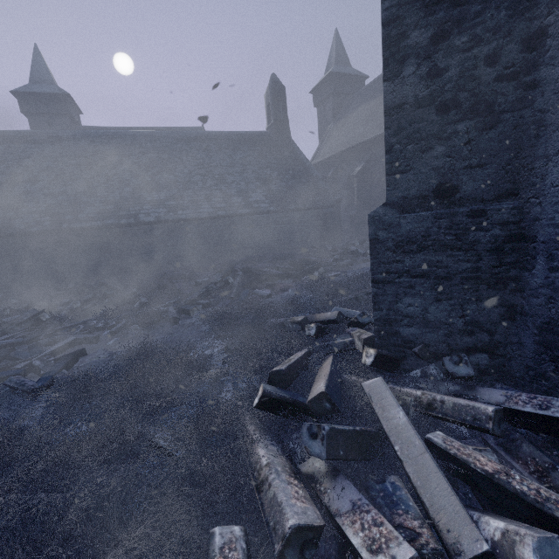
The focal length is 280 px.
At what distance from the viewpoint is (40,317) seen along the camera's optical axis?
691 centimetres

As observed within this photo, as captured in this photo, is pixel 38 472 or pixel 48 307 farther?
pixel 48 307

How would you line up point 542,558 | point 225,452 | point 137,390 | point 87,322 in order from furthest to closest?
point 87,322 > point 137,390 > point 225,452 > point 542,558

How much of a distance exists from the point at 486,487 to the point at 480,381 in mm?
1415

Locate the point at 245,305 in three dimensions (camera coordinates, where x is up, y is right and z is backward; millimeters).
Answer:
(-609, -795, -6605)

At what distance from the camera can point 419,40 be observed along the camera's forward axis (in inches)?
106

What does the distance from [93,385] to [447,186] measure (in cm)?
489

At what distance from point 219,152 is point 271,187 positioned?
186 inches

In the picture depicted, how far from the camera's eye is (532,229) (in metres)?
2.53

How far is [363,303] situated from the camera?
6527 mm

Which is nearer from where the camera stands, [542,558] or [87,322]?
[542,558]

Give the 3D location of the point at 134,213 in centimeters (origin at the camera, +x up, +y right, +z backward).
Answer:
(340, -745, -1441)

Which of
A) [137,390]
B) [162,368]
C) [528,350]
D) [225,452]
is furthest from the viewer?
[162,368]

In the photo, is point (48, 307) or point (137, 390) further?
point (48, 307)

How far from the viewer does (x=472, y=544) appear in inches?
62.9

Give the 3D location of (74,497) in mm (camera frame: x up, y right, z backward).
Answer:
(-1774, -1667, -2275)

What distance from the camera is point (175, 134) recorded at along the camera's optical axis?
64.7 feet

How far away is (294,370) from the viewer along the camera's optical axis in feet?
11.1

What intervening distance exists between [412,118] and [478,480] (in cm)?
322

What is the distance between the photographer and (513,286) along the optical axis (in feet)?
8.97

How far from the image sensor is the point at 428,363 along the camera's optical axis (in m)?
3.34

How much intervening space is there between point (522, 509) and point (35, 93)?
122ft

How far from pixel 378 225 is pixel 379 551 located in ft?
9.21
